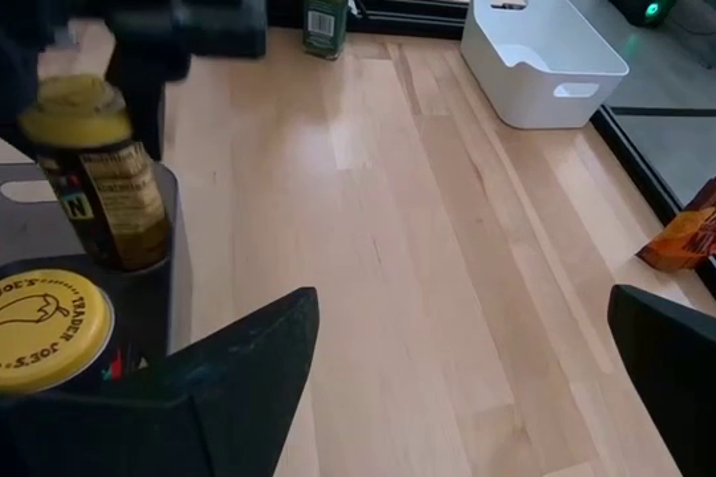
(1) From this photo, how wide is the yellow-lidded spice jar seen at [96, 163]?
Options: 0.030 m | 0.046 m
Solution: 0.046 m
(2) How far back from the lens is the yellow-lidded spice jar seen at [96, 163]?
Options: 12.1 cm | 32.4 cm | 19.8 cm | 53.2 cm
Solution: 19.8 cm
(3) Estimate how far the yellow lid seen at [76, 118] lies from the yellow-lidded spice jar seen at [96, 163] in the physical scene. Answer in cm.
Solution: 2.3 cm
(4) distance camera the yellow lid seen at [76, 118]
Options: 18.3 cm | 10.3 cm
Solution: 18.3 cm
